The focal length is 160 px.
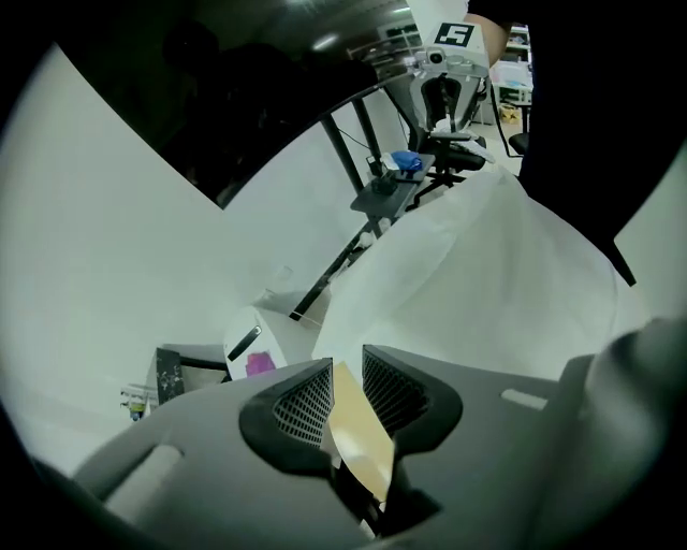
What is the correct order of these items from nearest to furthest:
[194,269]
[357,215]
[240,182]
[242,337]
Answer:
[240,182], [194,269], [242,337], [357,215]

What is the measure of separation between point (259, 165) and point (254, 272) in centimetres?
68.2

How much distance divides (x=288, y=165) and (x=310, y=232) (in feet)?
1.342

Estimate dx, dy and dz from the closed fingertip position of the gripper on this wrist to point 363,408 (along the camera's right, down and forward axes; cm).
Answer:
(2.5, 21.4, 14.5)

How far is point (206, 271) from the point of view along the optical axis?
2.118 ft

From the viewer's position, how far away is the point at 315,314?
121.9cm

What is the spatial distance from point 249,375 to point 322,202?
1.013 meters

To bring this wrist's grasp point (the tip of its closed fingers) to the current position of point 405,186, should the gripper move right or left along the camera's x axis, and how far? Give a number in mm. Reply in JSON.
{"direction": "right", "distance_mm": 242}

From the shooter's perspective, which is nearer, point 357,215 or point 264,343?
point 264,343

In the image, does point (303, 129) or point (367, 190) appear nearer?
point (303, 129)

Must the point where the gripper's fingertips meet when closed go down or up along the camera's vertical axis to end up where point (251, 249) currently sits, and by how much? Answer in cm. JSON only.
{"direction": "up", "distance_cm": 15.9}

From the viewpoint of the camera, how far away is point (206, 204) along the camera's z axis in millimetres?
536

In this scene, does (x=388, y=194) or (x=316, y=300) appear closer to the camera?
(x=388, y=194)

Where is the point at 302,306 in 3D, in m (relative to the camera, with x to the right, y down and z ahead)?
(-0.340, 0.284, 1.207)

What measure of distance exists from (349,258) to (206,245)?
91.7 centimetres

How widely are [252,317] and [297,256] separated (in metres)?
0.452

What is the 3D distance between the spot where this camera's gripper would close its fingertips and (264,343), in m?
0.760

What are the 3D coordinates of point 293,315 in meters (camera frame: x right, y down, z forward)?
(-0.404, 0.349, 1.184)

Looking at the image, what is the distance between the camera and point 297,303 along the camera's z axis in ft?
3.839

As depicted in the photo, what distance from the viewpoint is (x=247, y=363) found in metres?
0.641

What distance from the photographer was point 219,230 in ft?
2.040

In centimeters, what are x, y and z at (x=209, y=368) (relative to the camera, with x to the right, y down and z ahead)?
(-89.4, 65.2, 77.7)

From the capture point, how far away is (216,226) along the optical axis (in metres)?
0.605

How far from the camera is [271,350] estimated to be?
2.172ft

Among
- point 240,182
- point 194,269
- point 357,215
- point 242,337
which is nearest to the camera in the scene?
point 240,182

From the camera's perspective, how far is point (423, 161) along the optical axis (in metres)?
0.651

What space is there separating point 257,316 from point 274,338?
16.7cm
